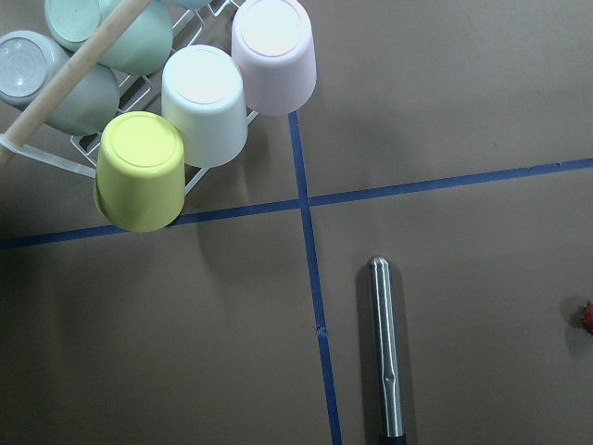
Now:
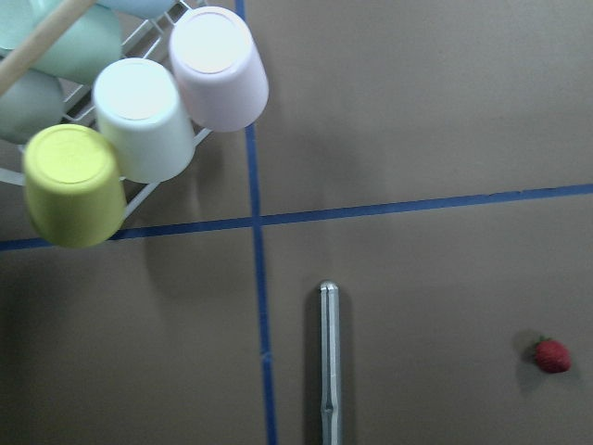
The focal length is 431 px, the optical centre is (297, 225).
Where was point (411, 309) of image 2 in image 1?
[460, 280]
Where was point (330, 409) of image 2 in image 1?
[390, 378]
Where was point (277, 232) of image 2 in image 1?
[325, 212]
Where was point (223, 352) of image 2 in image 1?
[279, 330]
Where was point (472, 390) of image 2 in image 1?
[522, 356]
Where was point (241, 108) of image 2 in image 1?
[297, 90]
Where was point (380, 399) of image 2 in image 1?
[433, 368]
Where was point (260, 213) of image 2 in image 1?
[308, 195]
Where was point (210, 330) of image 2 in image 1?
[265, 309]
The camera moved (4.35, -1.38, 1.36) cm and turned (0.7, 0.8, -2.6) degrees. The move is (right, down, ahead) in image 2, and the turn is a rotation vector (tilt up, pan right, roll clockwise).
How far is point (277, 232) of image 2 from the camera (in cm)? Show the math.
In image 1: (325, 212)
Lens distortion: small
With the camera's turn undone = (325, 212) rotated by (-0.7, -0.8, 2.6) degrees = (319, 218)
Parallax in x = 319 − 277 = 42 px
Pixels from centre = 319 − 297 = 22 px
Depth = (focal length × move right − pixels from centre × move ahead) / parallax = (431 × 4.35 − 22 × 1.36) / 42 = (1874.85 − 29.92) / 42 = 1844.93 / 42 = 43.9 cm
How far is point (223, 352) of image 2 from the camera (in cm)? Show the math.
In image 1: (279, 330)
Lens distortion: small
With the camera's turn undone = (279, 330) rotated by (-0.7, -0.8, 2.6) degrees = (268, 335)
Parallax in x = 268 − 223 = 45 px
Pixels from centre = 268 − 297 = -29 px
Depth = (focal length × move right − pixels from centre × move ahead) / parallax = (431 × 4.35 − (-29) × 1.36) / 45 = (1874.85 − (-39.44)) / 45 = 1914.29 / 45 = 42.5 cm
